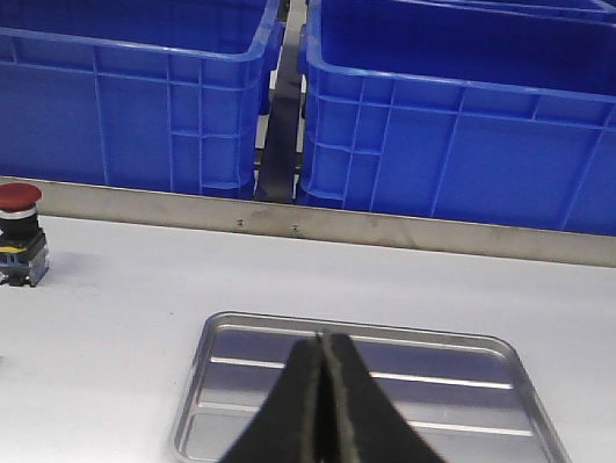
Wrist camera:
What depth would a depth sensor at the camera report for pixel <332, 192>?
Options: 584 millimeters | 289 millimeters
584 millimeters
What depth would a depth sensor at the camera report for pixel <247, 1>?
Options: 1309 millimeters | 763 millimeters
763 millimeters
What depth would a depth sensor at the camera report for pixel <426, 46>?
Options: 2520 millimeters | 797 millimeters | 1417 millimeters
797 millimeters
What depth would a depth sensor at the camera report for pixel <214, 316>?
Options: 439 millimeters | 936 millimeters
439 millimeters
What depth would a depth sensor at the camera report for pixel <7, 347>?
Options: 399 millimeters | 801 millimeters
399 millimeters
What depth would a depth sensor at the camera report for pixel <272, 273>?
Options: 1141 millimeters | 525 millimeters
525 millimeters
